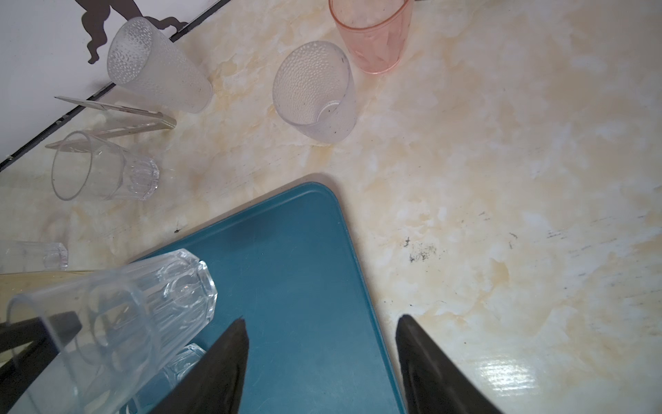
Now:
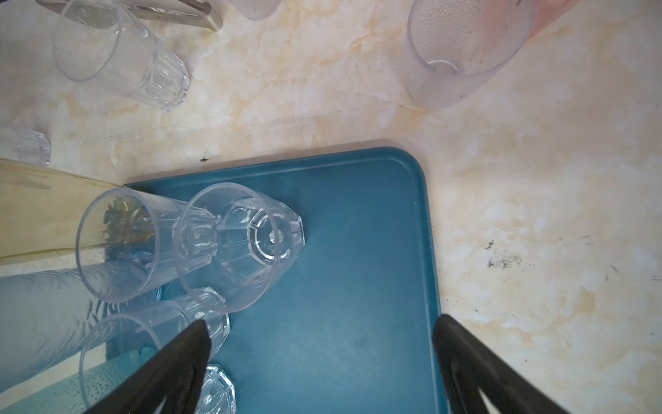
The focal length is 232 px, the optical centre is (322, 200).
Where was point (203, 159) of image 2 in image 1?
[176, 231]
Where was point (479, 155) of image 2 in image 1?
[380, 168]
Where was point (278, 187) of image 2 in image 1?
[233, 238]
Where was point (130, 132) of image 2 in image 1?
[122, 224]
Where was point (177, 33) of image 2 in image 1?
[146, 138]
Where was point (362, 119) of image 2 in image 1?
[286, 165]
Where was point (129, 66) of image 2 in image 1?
[104, 177]
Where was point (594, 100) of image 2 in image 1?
[456, 99]
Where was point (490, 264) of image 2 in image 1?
[412, 259]
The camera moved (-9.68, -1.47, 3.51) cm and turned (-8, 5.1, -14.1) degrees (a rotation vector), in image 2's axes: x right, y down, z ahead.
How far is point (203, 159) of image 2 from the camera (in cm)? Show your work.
Match in image 1: (176, 231)
Lens distortion: small
With the camera's turn undone = (176, 231) rotated by (8, -5.1, 14.1) degrees = (146, 158)
Shift in x = 146 - 203 = -57 px
Pixels from centre = 146 - 322 = -176 px
Depth = (focal length * move right - pixels from centre * move ahead) / shift = (232 * (-9.68) - (-176) * 3.51) / (-57) = (-2245.76 - (-617.76)) / (-57) = -1628 / (-57) = 28.6 cm
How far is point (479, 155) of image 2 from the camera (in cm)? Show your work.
Match in image 1: (380, 168)
Lens distortion: small
With the camera's turn undone = (380, 168) rotated by (8, -5.1, 14.1) degrees = (370, 148)
Shift in x = 370 - 479 = -109 px
Pixels from centre = 370 - 322 = 48 px
Depth = (focal length * move right - pixels from centre * move ahead) / shift = (232 * (-9.68) - 48 * 3.51) / (-109) = (-2245.76 - 168.48) / (-109) = -2414.24 / (-109) = 22.1 cm
